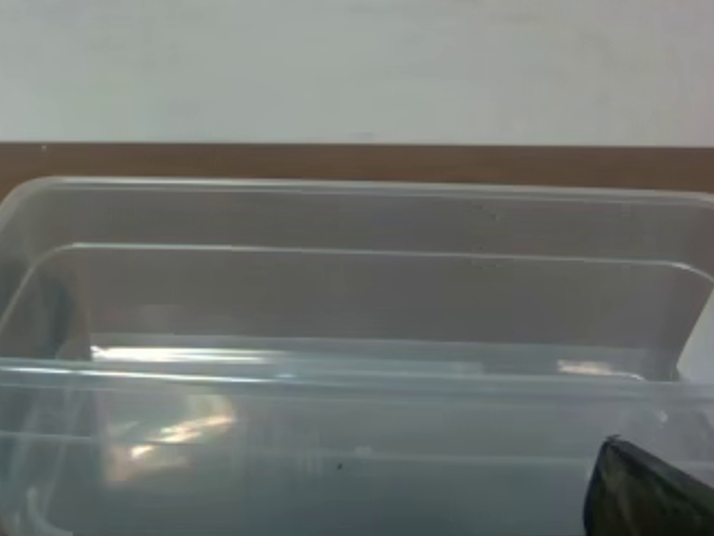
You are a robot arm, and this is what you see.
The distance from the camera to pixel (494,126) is 25in.
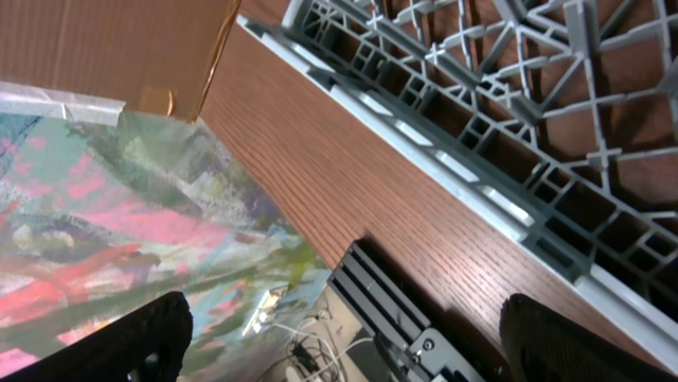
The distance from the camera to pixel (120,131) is 20in.
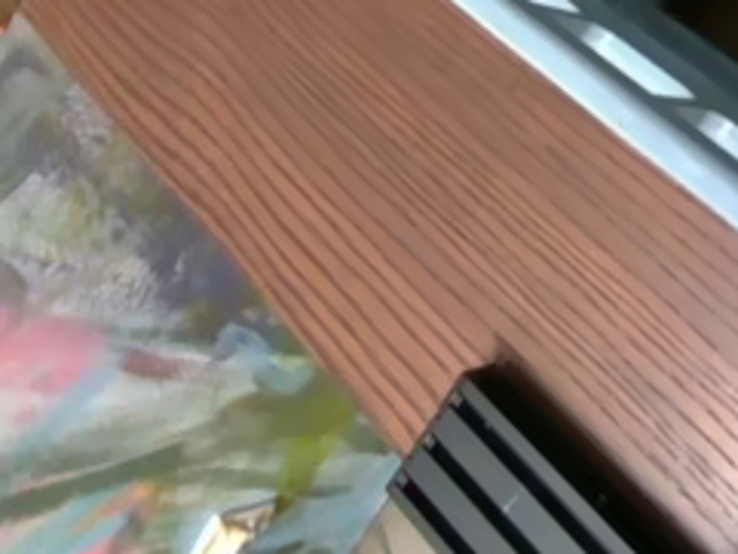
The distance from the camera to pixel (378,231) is 15in.
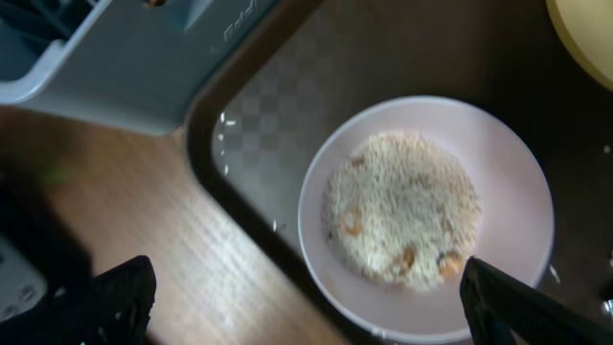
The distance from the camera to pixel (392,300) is 7in.
